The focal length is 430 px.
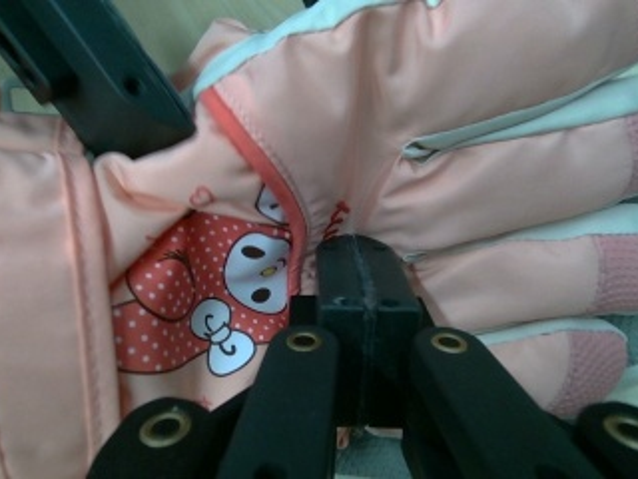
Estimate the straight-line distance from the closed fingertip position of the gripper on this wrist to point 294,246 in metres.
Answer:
0.02

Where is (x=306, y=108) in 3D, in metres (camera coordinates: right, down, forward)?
(-0.002, -0.023, 0.075)

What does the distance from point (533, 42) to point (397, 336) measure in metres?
0.05

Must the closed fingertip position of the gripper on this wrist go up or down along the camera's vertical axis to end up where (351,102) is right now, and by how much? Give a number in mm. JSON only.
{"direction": "up", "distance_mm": 31}

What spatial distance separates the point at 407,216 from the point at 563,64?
37 millimetres

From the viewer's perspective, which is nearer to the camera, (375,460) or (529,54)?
(529,54)

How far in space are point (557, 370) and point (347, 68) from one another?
2.76 inches

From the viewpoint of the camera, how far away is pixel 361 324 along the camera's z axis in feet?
0.24

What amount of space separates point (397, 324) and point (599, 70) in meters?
0.06

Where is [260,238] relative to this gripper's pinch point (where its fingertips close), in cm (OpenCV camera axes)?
(-1.8, -0.7, -2.2)

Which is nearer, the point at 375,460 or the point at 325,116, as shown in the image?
the point at 325,116

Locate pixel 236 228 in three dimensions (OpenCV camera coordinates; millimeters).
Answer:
(-17, -2, 89)

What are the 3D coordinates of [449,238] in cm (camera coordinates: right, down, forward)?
(2.7, 0.0, 8.9)

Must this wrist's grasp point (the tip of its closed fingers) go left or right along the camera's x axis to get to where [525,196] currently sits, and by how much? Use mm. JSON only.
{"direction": "right", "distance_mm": 35}

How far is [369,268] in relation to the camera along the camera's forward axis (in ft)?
0.27

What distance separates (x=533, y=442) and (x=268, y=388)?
31 millimetres

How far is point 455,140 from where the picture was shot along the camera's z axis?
0.08m

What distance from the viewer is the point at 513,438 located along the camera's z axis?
48 millimetres

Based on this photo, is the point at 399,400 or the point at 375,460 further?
the point at 375,460

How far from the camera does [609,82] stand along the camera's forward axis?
0.274 ft

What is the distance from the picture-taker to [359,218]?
0.09 metres

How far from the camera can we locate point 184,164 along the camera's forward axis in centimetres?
9.4

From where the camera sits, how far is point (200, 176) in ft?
0.31

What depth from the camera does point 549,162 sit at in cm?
8.3
